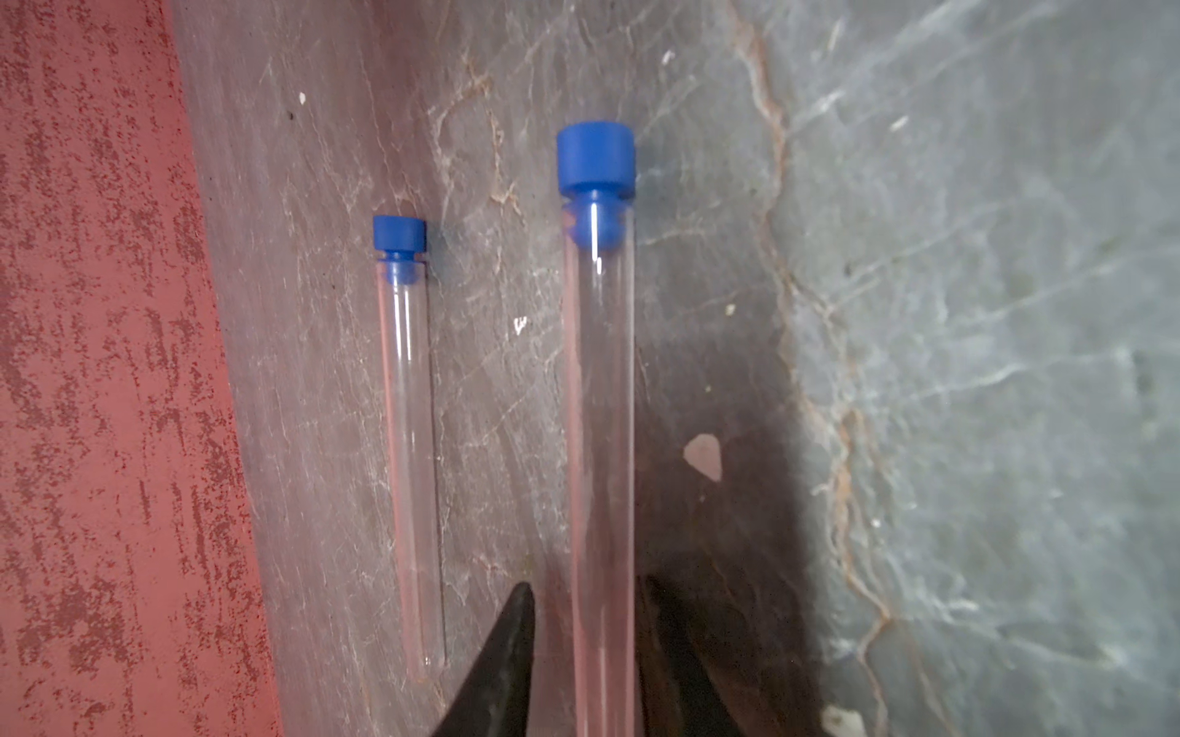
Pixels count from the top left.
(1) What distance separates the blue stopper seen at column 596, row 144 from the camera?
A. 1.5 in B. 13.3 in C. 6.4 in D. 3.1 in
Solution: D
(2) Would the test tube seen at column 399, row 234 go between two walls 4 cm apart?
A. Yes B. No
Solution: A
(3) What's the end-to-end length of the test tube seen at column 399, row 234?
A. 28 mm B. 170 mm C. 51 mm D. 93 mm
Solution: B
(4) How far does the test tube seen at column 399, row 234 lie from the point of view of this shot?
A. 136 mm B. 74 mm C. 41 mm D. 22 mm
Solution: A
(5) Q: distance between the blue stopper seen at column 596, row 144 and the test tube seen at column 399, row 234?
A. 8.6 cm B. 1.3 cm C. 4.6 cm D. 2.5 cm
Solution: A
